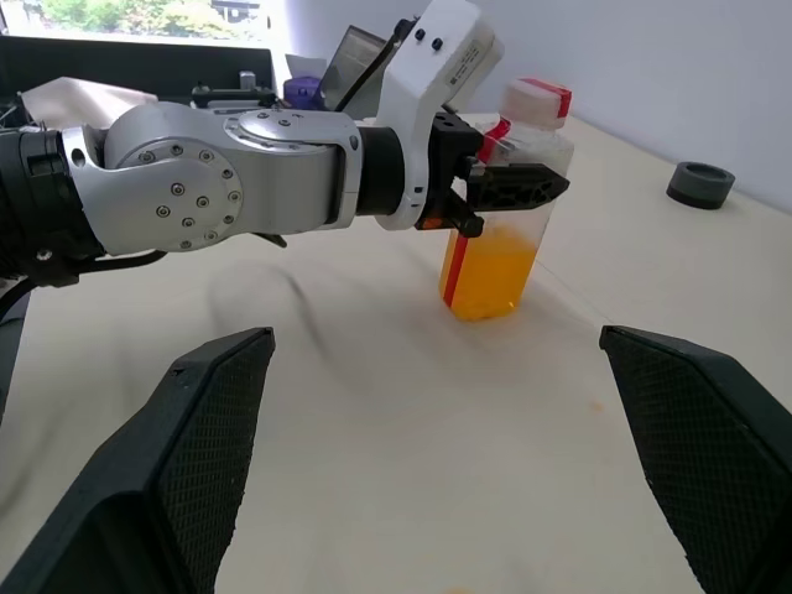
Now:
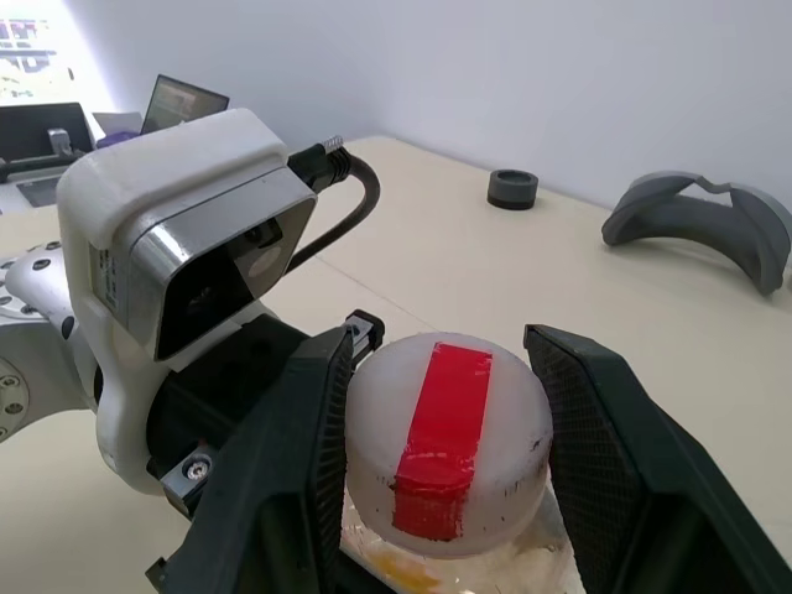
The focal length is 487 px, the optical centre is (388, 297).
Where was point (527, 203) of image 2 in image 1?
[715, 203]
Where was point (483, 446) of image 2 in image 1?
moved
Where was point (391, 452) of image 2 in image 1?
moved
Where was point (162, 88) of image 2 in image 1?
[350, 38]
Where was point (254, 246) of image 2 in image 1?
moved
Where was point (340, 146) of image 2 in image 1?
moved
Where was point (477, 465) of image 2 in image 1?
moved
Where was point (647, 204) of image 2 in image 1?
out of view
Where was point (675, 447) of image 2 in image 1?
on the gripper
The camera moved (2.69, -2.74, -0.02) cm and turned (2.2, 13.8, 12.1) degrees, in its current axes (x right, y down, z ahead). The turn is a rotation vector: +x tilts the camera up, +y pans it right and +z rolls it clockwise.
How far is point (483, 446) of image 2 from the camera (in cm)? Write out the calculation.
In image 1: it moved, so can't triangulate
Estimated depth ≈ 7.7 cm
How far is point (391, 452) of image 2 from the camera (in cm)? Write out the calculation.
In image 1: it moved, so can't triangulate
Estimated depth ≈ 7.6 cm
